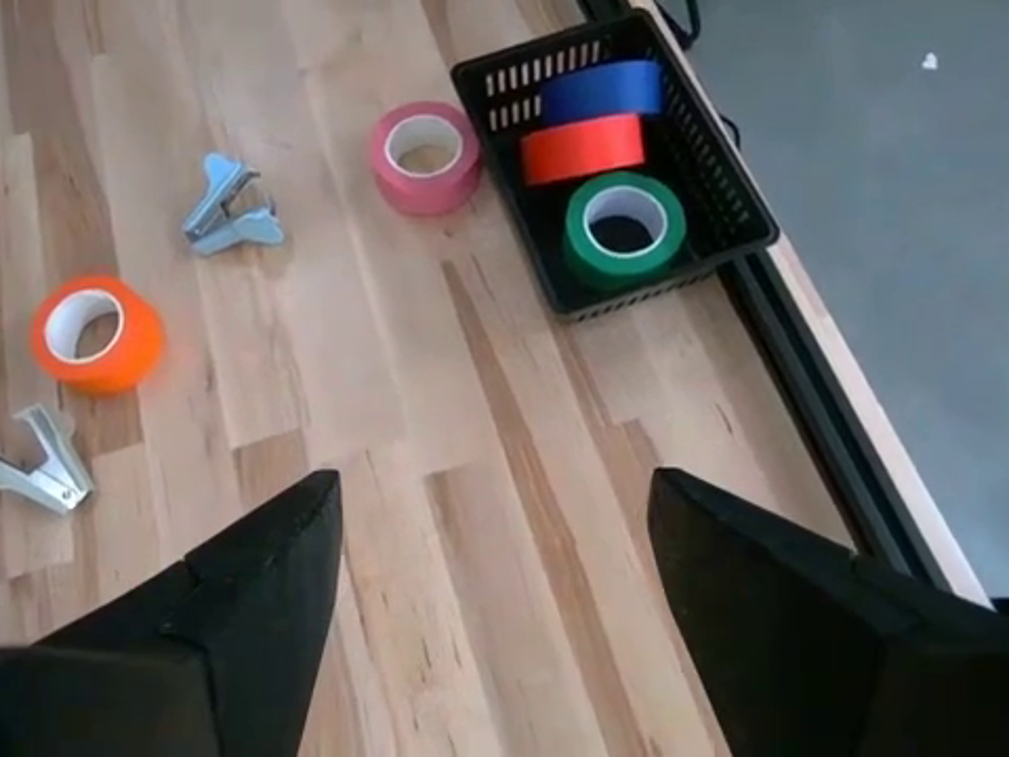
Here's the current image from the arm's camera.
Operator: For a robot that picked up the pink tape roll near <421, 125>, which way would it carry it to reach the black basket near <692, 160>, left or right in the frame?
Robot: Right
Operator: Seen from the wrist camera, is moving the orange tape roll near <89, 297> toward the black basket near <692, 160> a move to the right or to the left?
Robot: Right
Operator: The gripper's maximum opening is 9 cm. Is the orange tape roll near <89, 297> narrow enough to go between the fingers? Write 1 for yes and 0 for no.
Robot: 1
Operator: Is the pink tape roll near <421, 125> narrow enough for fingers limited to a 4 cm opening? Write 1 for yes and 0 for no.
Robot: 0
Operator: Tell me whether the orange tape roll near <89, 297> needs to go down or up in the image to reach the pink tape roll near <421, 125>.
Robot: Up
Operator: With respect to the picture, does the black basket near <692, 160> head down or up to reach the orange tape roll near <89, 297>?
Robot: Down
